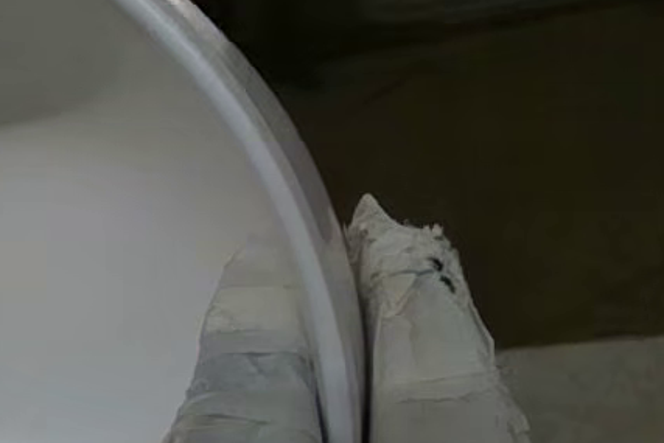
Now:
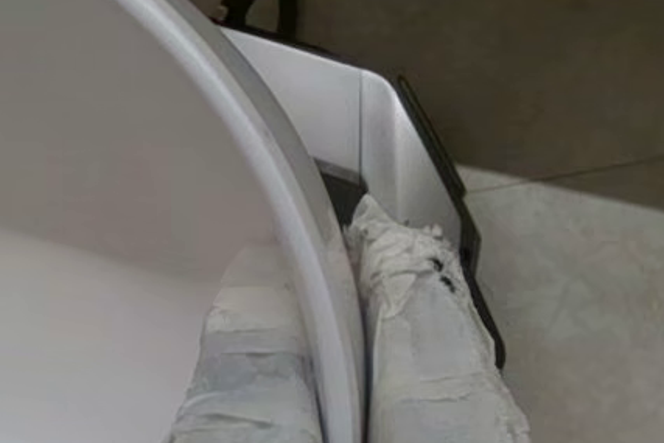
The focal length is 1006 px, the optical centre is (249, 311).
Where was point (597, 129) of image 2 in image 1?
[548, 286]
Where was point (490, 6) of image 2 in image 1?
[412, 210]
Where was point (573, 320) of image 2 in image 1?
out of view
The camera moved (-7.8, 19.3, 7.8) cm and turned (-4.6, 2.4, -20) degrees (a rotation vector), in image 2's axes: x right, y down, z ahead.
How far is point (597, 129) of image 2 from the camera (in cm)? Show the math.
Same point in image 1: (548, 286)
Lens distortion: small
Without the rotation = (548, 286) rotated by (4.6, -2.4, 20) degrees = (508, 303)
Disparity in y = 303 − 129 = 174 px
Pixels from centre = 303 − 311 = -8 px
Depth = (focal length × move down − pixels from centre × move ahead) / disparity = (1006 × 19.3 − (-8) × 7.8) / 174 = (19415.8 − (-62.4)) / 174 = 19478.2 / 174 = 111.9 cm
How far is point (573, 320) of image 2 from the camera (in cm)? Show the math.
Same point in image 1: out of view, so can't triangulate
Estimated depth ≈ 114.9 cm
